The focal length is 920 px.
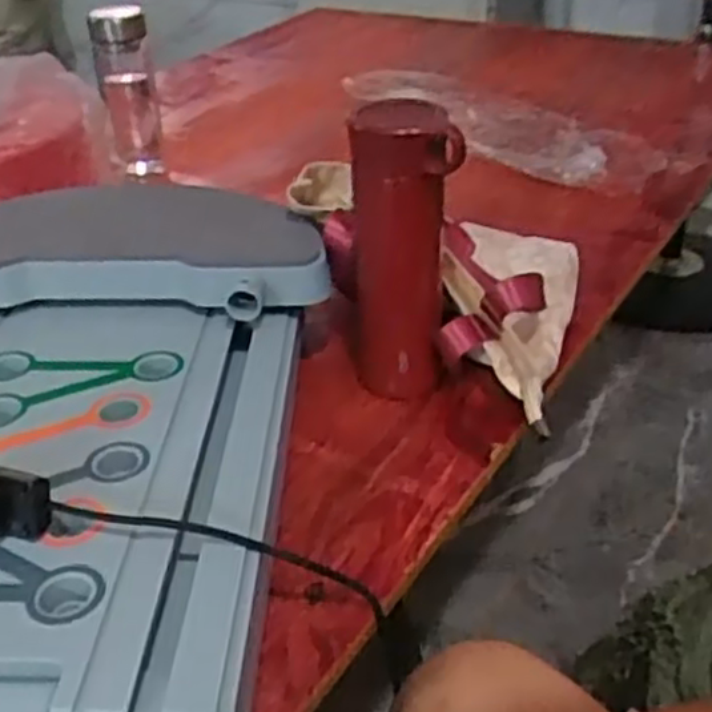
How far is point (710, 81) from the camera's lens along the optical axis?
1.435 metres

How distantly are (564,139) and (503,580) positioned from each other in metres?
0.625

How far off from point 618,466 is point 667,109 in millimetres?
591

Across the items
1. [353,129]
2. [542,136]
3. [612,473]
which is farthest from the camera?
[612,473]

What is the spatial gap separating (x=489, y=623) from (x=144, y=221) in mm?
776

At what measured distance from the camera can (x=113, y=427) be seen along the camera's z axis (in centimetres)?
59.5

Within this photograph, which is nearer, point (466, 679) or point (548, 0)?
point (466, 679)

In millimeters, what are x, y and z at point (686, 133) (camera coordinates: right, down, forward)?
(431, -291, 1213)

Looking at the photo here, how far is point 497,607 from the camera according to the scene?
1.295 m

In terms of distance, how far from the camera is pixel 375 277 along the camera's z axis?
0.704m

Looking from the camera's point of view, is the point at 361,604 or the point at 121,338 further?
the point at 121,338

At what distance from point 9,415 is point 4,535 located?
0.137 meters

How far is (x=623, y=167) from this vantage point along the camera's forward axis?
3.681 feet

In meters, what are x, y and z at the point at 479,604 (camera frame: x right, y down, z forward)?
(0.173, 0.348, 1.295)

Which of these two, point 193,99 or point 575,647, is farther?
point 193,99

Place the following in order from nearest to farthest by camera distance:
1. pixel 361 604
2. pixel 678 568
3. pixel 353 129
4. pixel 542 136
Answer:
pixel 361 604 → pixel 353 129 → pixel 542 136 → pixel 678 568

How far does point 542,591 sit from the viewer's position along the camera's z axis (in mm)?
1318

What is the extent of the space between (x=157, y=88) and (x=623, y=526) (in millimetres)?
1107

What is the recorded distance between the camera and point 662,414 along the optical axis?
5.611 feet

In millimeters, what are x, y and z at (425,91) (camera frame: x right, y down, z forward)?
(109, -416, 1445)

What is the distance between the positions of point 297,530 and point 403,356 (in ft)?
0.563

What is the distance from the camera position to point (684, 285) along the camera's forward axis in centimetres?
204.8

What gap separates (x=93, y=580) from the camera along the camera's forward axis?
0.479 m
